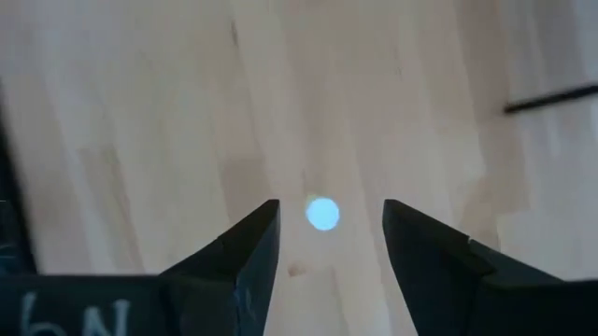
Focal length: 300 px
- What's the camera's distance to the surface at (x=284, y=125)? Round it. Tell me briefly.
- The camera is 12 inches from the surface at (x=284, y=125).
- What is the depth value of the surface at (x=14, y=81)? Round it. Tell me briefly.
- It's about 11 inches away.
- Depth-wise, the surface at (x=422, y=262) or the surface at (x=320, y=310): which comes first? Tell me briefly.
- I'd say the surface at (x=422, y=262).
- Range to the surface at (x=369, y=173)? Round it. Tell me briefly.
- Somewhere near 13 inches.
- In this picture, how far from the camera is the surface at (x=70, y=230)? Round it. Tell me briefly.
- Looks like 12 inches.
